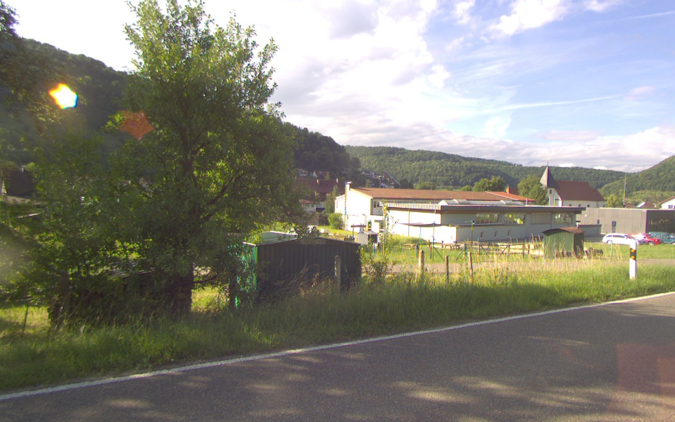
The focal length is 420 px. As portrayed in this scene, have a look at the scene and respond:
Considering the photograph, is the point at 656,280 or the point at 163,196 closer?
the point at 163,196

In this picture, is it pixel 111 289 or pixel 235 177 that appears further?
pixel 235 177

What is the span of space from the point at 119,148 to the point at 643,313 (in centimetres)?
864

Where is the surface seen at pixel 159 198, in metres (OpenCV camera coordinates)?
(-2.43, -0.17, 5.61)

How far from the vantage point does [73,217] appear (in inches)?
217

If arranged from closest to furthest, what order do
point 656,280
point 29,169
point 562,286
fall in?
point 29,169, point 562,286, point 656,280

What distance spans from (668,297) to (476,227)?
2029 inches

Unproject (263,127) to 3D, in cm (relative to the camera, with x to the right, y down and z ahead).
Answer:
(-114, -124, 640)

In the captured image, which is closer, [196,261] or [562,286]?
[196,261]

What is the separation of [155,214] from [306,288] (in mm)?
3340

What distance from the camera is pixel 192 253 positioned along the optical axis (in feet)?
21.5

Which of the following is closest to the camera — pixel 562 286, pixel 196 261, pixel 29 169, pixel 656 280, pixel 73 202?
pixel 196 261

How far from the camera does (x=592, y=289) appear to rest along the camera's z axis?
8.53 meters

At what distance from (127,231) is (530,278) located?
762 centimetres

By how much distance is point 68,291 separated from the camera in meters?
7.15

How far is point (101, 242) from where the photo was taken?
620cm

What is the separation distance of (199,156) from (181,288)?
2907mm

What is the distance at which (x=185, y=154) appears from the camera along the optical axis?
6696mm

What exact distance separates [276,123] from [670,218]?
98.1 meters

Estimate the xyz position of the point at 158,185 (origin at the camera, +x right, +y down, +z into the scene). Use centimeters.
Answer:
(-249, -34, 573)

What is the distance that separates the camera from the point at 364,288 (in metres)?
7.45

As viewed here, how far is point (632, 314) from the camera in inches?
266

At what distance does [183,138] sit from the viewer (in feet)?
22.3
